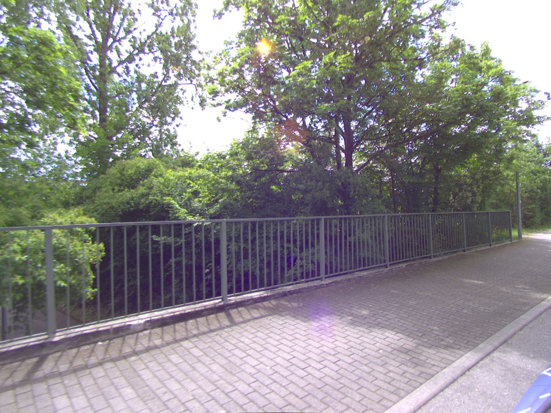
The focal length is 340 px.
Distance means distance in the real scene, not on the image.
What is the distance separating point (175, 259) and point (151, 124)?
11.0m

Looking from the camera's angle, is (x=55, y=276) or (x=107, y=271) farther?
(x=55, y=276)

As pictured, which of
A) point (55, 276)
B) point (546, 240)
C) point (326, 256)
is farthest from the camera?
point (55, 276)

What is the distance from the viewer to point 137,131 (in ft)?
60.0

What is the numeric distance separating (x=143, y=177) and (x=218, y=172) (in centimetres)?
380

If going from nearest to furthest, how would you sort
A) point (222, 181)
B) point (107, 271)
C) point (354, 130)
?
1. point (354, 130)
2. point (222, 181)
3. point (107, 271)

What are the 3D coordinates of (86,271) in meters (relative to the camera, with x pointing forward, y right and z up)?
(14.47, -7.94, -2.61)

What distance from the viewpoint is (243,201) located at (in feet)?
32.4

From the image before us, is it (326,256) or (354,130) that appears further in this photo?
(354,130)

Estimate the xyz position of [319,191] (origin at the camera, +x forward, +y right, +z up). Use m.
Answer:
(7.36, 0.94, 0.32)

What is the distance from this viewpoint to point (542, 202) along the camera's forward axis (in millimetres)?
22314

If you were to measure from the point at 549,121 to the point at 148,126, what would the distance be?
694 inches

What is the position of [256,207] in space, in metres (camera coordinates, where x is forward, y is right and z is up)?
(9.51, -0.53, -0.02)

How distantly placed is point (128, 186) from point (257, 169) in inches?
233

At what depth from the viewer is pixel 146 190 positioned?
11.8 metres

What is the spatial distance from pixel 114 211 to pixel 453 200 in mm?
11667

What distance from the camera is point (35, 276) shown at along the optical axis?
17614 mm

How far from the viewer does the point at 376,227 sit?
8055mm

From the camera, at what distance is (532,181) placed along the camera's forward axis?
1866 centimetres

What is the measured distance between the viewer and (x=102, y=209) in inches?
461

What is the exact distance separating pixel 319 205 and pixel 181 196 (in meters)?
4.74

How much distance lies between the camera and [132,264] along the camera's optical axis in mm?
13317

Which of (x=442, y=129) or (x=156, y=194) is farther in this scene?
(x=156, y=194)
